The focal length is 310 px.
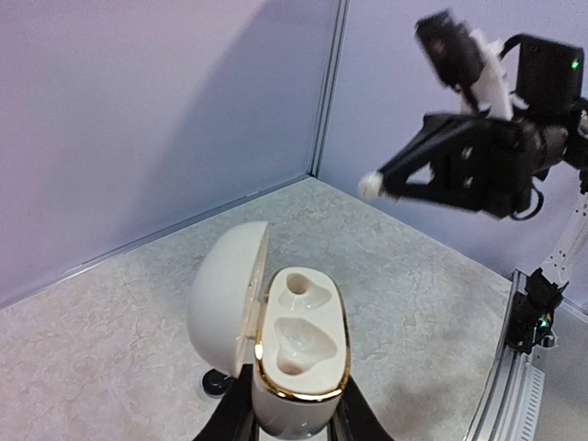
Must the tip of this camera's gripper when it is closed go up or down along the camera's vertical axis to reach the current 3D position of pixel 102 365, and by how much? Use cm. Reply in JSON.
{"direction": "down", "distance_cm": 17.4}

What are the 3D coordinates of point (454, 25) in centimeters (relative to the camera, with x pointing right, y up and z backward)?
(11.0, 12.9, -16.5)

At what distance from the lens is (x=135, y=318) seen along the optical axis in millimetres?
469

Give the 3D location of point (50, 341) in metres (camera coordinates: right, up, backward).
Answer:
(-0.400, -0.207, -0.383)

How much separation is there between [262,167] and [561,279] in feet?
2.600

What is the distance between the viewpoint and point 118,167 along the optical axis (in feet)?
1.781

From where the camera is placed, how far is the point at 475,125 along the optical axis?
18.2cm

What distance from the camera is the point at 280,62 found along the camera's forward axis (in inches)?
29.40

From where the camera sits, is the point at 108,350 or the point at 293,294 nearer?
the point at 293,294

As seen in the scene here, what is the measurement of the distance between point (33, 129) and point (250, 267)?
53.6cm

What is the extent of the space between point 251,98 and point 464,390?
771 millimetres

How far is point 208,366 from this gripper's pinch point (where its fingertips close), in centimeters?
39.4

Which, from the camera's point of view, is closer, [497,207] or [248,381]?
[248,381]

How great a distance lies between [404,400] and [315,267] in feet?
1.072

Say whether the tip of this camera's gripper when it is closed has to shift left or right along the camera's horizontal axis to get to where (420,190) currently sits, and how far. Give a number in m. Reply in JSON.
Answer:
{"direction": "right", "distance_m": 0.092}

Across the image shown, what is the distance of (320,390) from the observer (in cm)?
6.0

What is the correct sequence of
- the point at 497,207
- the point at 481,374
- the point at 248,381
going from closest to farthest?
the point at 248,381 < the point at 497,207 < the point at 481,374

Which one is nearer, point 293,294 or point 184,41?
point 293,294

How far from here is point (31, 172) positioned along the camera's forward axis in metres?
0.407

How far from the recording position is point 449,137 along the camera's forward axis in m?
0.190

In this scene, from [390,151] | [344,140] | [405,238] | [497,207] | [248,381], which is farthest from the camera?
[344,140]

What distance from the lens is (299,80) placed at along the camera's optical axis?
83.6 centimetres

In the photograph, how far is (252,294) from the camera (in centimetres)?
7.8

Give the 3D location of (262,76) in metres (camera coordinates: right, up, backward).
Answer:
(-0.072, 0.347, -0.725)

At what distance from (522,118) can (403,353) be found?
42.3cm

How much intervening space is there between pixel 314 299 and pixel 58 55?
548 mm

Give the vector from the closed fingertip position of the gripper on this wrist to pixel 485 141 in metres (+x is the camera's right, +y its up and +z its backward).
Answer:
(0.133, 0.105, -0.091)
